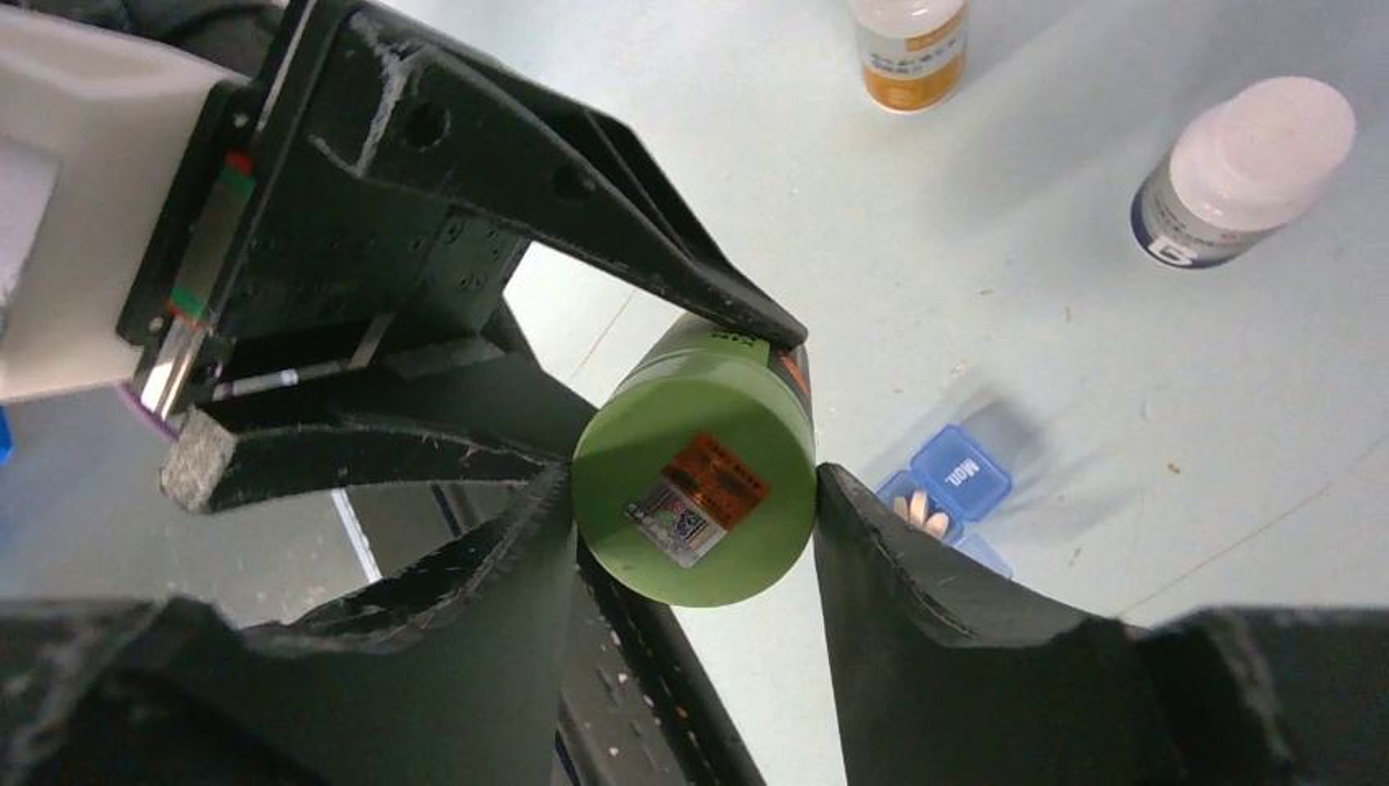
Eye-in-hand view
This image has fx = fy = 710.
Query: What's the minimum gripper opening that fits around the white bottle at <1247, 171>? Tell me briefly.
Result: 48 mm
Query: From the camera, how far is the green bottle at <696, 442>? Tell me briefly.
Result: Around 133 mm.
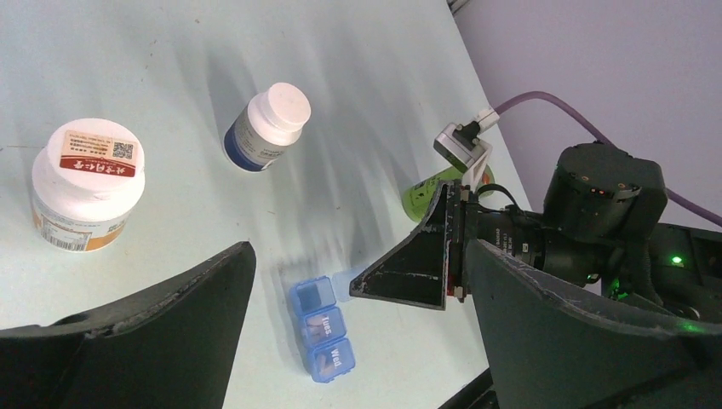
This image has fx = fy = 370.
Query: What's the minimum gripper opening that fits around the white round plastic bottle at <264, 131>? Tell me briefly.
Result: 46 mm
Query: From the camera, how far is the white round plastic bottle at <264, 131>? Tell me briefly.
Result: Around 297 mm.
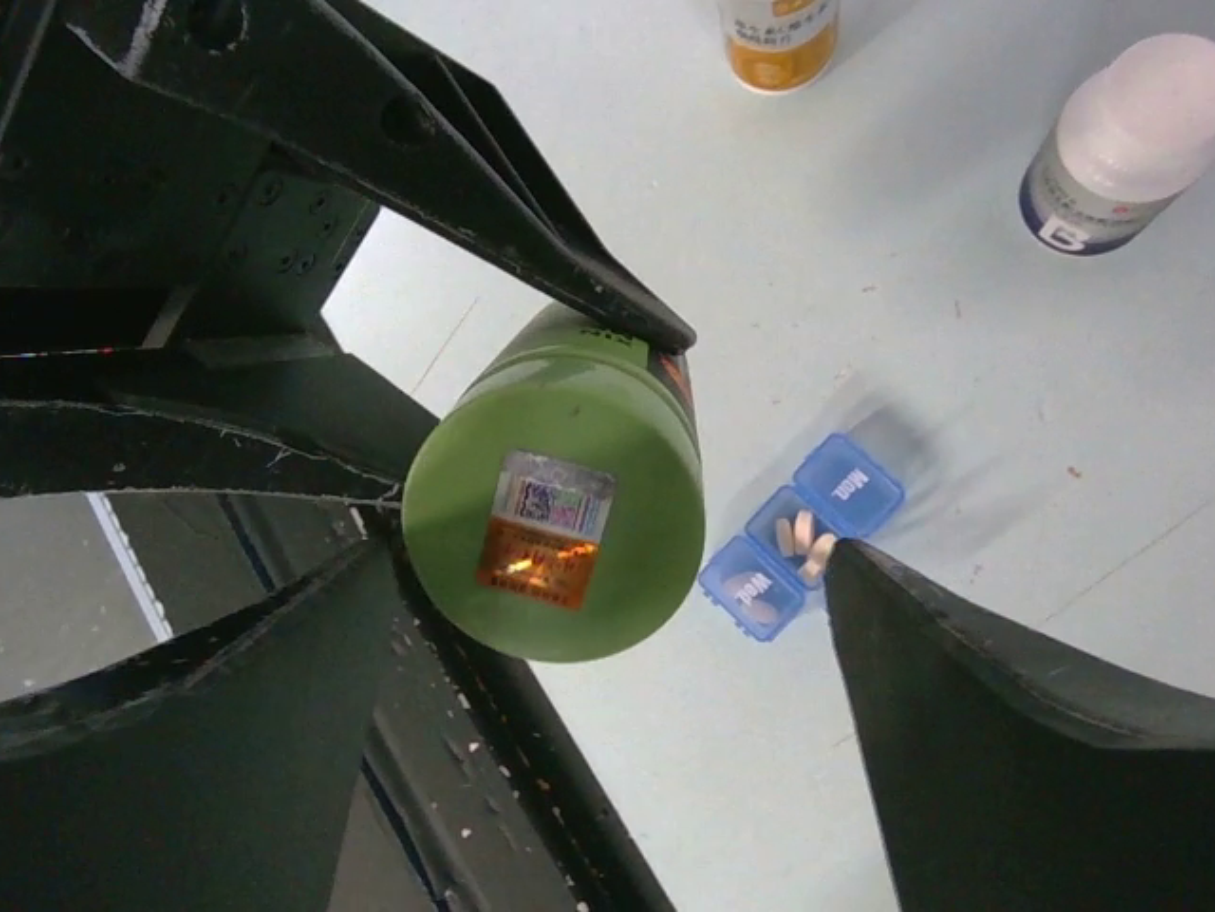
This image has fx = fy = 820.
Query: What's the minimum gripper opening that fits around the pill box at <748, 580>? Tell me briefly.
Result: 39 mm
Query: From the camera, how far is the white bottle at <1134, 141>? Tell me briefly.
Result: Around 257 mm.
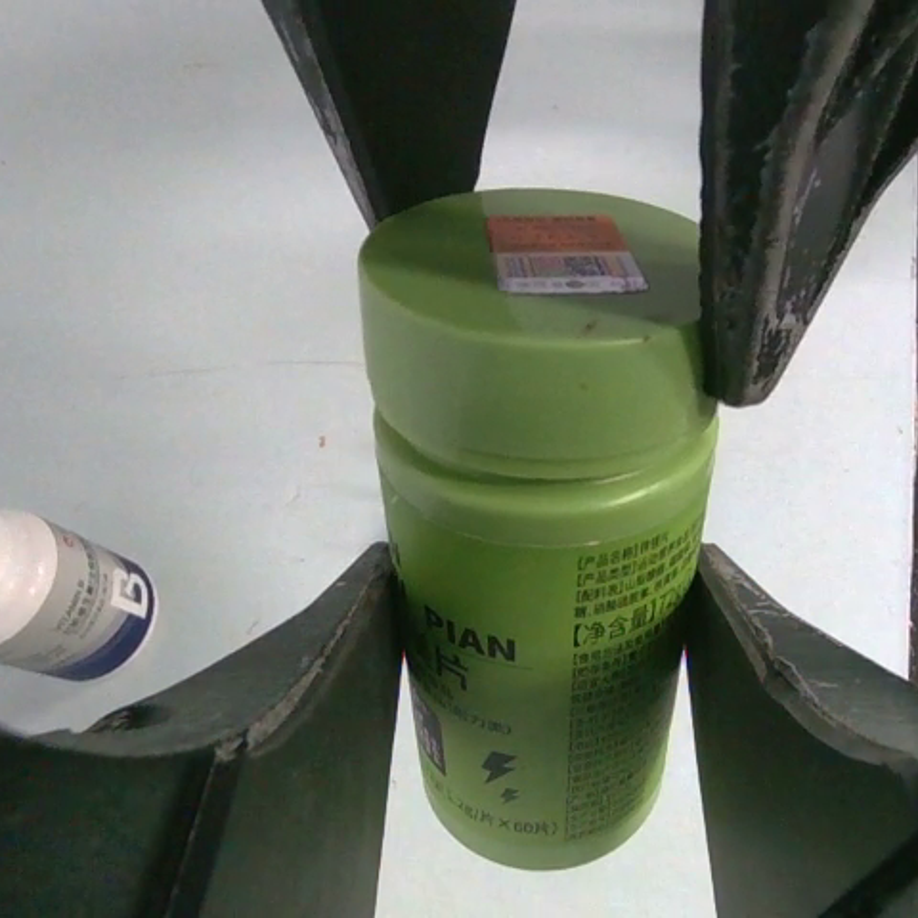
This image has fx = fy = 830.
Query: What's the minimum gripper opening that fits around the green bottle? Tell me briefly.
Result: 44 mm
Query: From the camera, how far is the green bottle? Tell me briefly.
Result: Around 94 mm.
